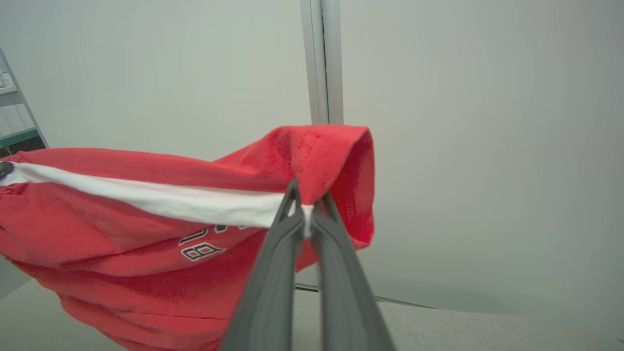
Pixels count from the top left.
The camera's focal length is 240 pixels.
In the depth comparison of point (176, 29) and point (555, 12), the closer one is point (555, 12).
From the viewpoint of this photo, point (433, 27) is 38.4cm away.
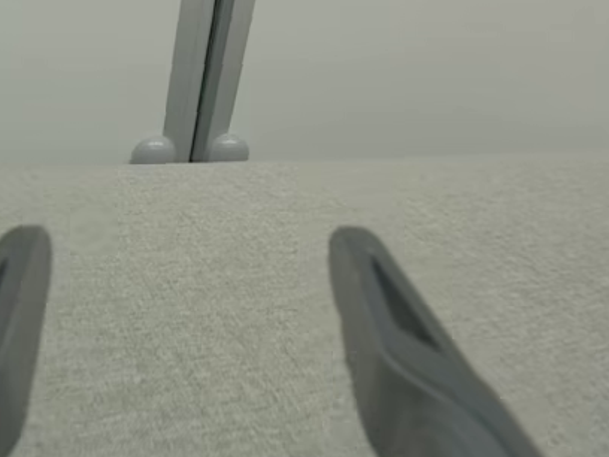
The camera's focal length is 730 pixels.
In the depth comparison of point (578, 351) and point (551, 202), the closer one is point (578, 351).
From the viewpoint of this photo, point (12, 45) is 53.1cm away.
